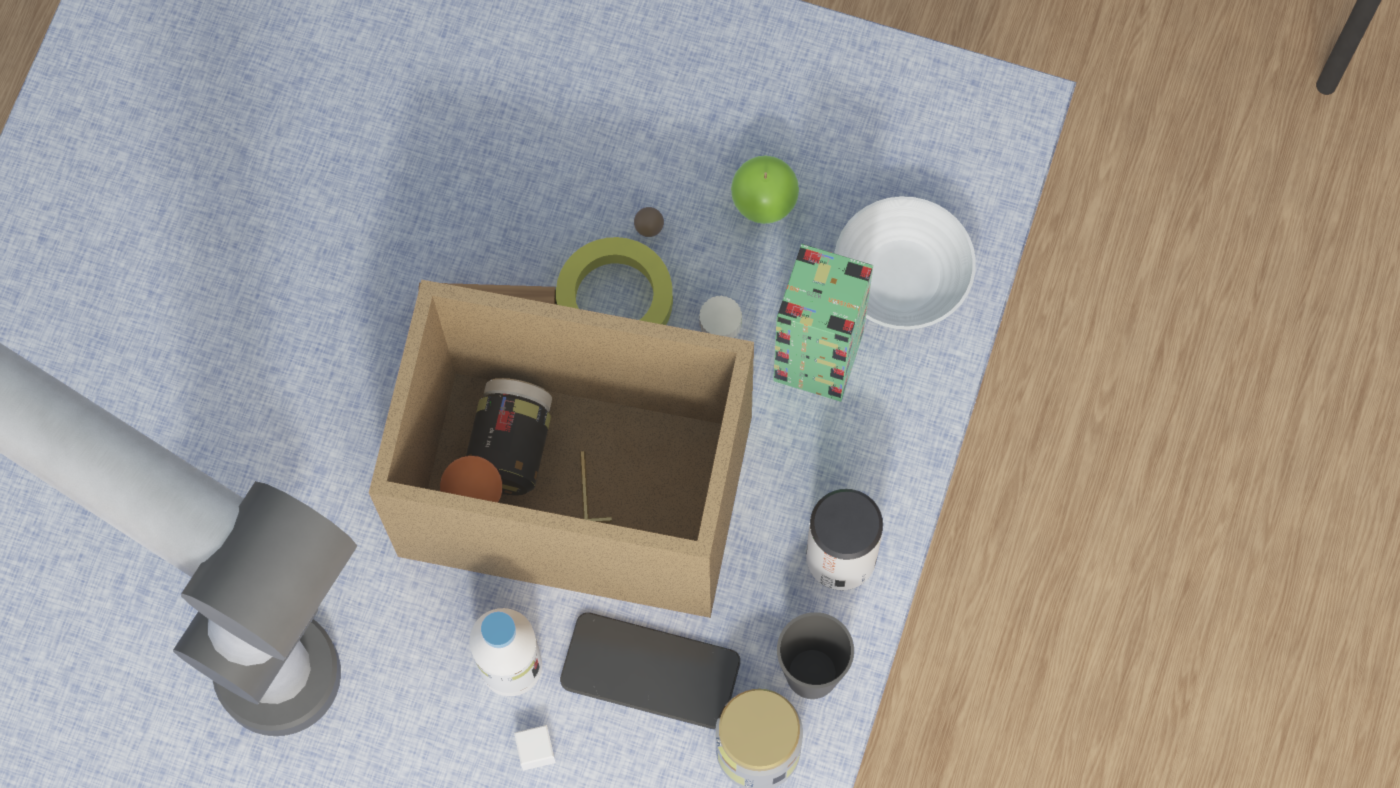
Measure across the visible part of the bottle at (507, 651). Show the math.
Physical size ≈ 5.6 cm
Endpoints: (476, 662), (536, 642)
Size in pixels = sqrt((536 - 476)^2 + (662 - 642)^2) = 63 px
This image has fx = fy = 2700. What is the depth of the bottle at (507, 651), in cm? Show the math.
Distance = focal length * physical size / size in pixels = 2700 * 5.6 / 63 = 240.0 cm
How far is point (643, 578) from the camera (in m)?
2.424
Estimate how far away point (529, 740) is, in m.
2.453
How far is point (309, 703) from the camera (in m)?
2.461
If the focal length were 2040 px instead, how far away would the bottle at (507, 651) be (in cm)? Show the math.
Distance = focal length * physical size / size in pixels = 2040 * 5.6 / 63 = 181.3 cm
